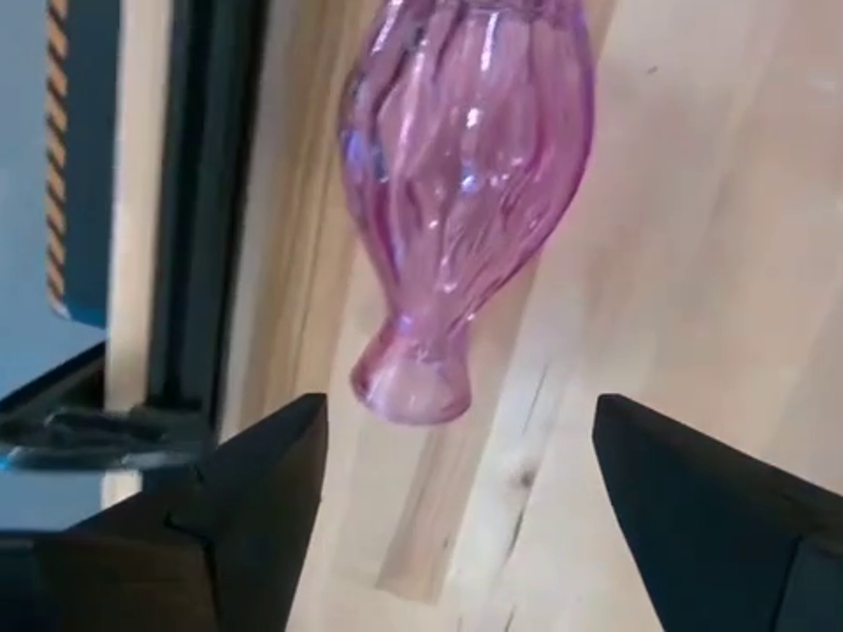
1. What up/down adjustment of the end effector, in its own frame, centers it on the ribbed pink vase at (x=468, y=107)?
0.057 meters up
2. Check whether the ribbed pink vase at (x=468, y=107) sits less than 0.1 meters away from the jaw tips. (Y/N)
Y
